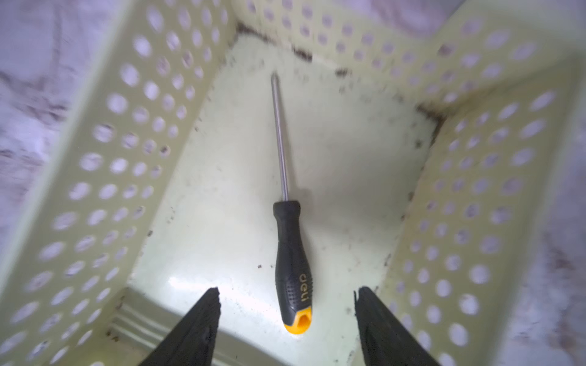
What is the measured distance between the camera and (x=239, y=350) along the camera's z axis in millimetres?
164

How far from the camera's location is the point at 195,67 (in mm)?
143

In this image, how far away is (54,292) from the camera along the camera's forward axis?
11.0cm

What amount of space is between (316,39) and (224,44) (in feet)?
0.239

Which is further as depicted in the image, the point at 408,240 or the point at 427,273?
the point at 408,240

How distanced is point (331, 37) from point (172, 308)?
229mm

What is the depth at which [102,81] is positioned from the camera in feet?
0.304

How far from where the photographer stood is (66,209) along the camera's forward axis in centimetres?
9.9

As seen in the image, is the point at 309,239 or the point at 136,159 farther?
the point at 309,239

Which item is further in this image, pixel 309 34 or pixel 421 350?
pixel 309 34

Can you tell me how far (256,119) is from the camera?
170 mm

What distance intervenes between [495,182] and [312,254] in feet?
0.399

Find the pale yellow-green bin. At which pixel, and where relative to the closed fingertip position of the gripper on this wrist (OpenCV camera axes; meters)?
(126,151), offset (-0.092, -0.066, 0.024)

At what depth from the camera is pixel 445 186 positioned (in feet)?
0.468

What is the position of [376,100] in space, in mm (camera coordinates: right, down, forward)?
(73, -62, 171)

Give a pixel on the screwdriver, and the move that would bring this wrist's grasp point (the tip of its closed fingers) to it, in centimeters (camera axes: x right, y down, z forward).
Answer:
(289, 253), offset (0.2, -0.2, 5.3)

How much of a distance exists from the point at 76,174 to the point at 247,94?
0.117 meters

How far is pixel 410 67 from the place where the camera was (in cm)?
14.2

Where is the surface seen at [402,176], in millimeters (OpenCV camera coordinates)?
(94, -3, 169)
